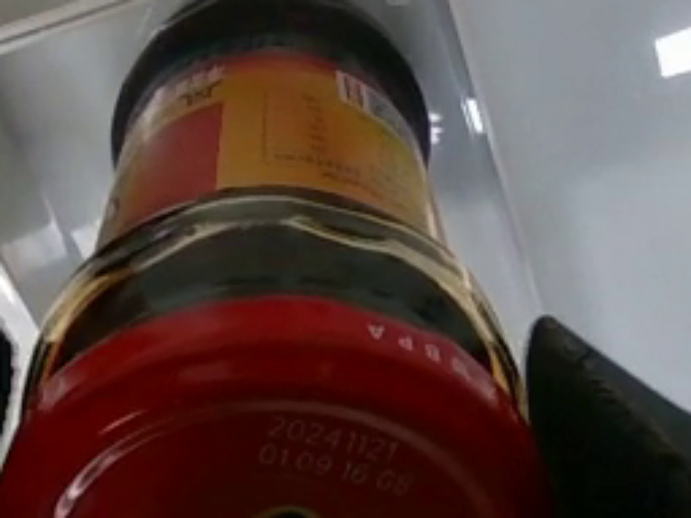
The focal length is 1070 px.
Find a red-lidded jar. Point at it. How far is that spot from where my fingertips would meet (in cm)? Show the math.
Where the fingertips would meet: at (260, 332), depth ≈ 14.9 cm
Red-lidded jar: at (269, 513), depth ≈ 11.3 cm
Forward = object depth - fingertip depth = 11.3 - 14.9 = -3.6 cm
Right of the fingertips ≈ 0.2 cm
Down from the fingertips ≈ 1.5 cm
Total distance = sqrt(forward^2 + right^2 + down^2) = sqrt((-3.6)^2 + 0.2^2 + 1.5^2) = 3.9 cm
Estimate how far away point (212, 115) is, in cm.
16.8
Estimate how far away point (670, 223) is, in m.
0.257
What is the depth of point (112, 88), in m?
0.238
